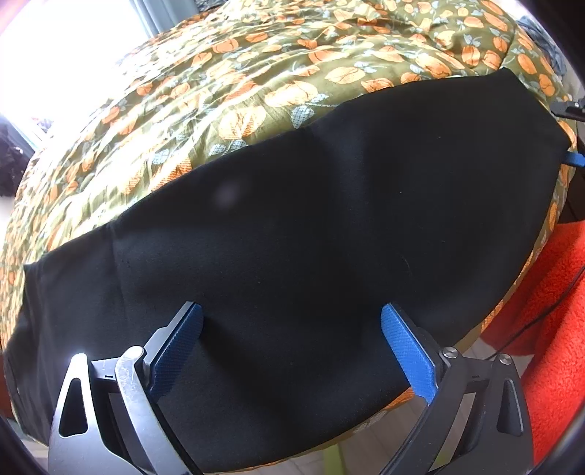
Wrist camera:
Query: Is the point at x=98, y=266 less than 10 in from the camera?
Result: Yep.
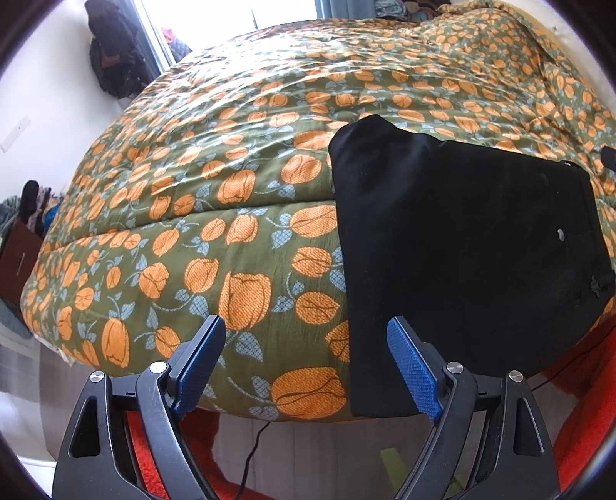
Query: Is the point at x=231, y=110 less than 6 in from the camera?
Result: Nope.
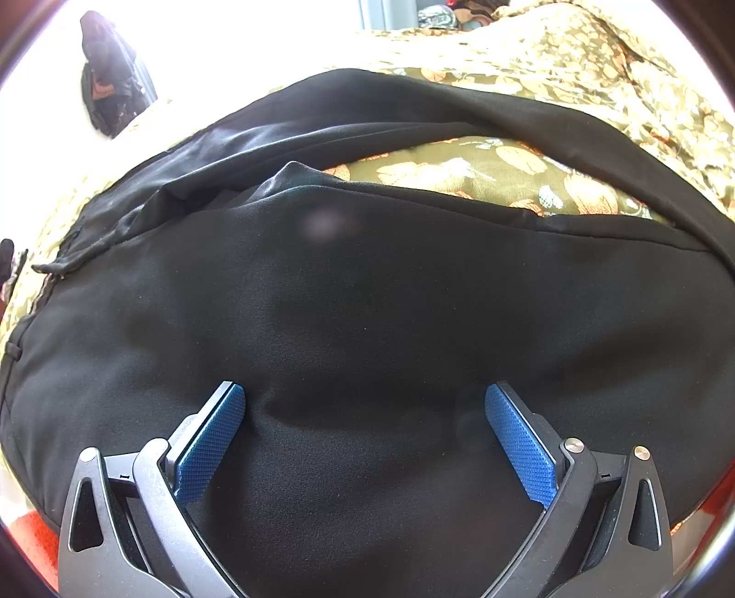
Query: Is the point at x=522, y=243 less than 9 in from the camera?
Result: Yep.
